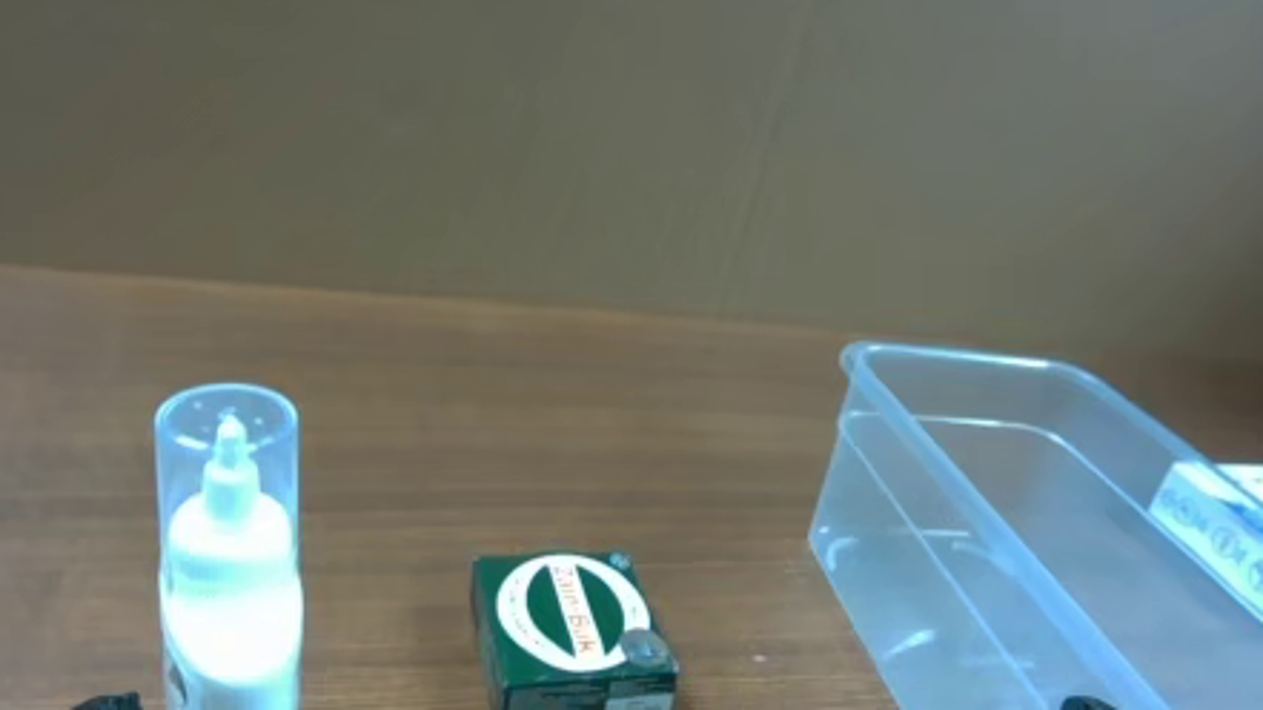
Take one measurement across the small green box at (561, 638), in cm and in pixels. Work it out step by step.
Real size ≈ 6.3 cm
Opposite edges: (480, 645), (657, 632)
Apparent size = √((657 - 480)² + (645 - 632)²) = 177 px
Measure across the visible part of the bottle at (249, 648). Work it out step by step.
Real size ≈ 2.9 cm
Opposite edges: (165, 650), (300, 648)
Apparent size = √((300 - 165)² + (650 - 648)²) = 135 px
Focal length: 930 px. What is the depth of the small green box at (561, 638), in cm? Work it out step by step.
Distance = focal length · real size / apparent size = 930 · 6.3 / 177 = 33.1 cm
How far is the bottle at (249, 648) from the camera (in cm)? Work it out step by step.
Distance = focal length · real size / apparent size = 930 · 2.9 / 135 = 20.0 cm
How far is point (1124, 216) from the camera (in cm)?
67.6
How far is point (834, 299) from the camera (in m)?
0.669
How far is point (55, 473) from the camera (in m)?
0.394
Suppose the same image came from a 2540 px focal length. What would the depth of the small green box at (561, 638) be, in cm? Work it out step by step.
Distance = focal length · real size / apparent size = 2540 · 6.3 / 177 = 90.4 cm
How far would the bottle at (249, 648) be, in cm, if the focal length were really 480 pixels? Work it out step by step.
Distance = focal length · real size / apparent size = 480 · 2.9 / 135 = 10.3 cm
